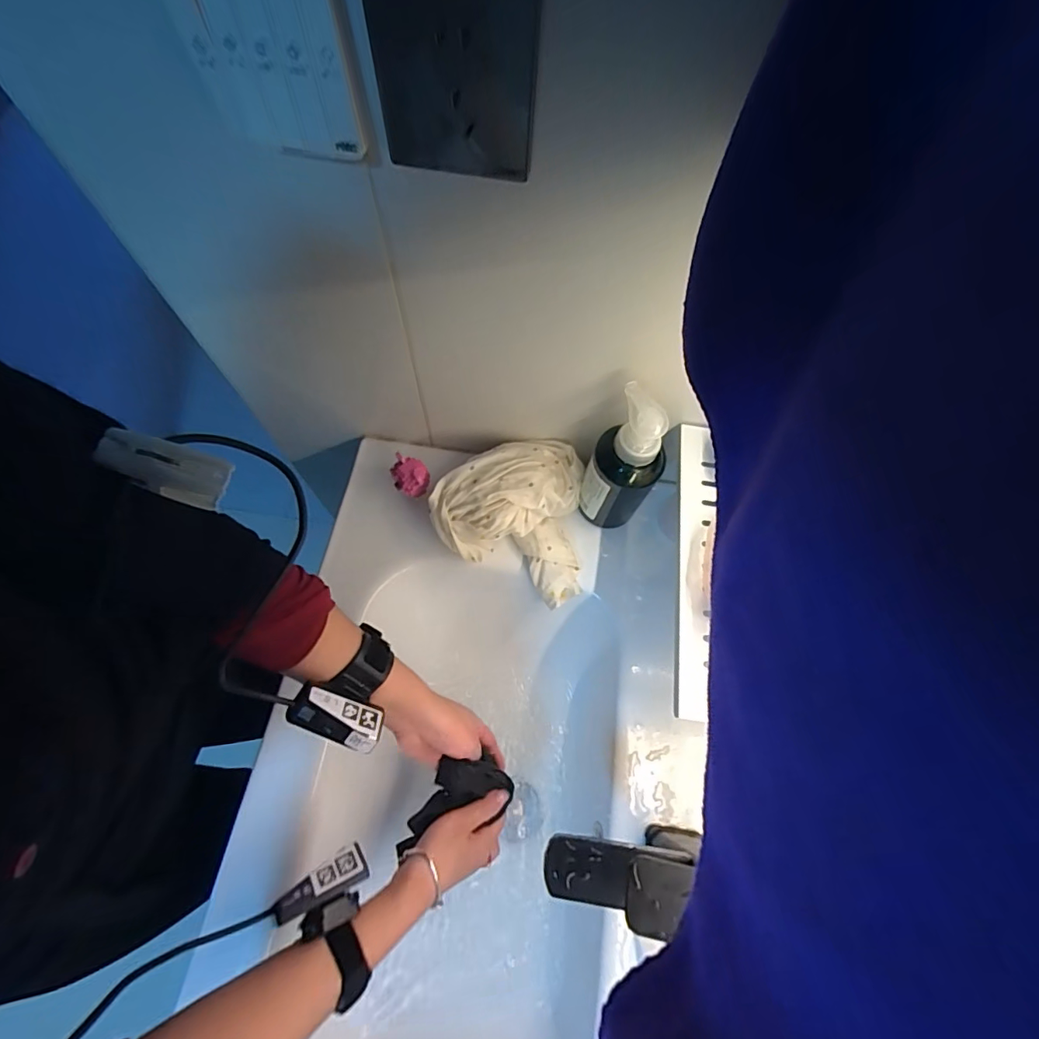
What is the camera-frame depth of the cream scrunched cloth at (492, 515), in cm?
54.6
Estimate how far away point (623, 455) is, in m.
0.472
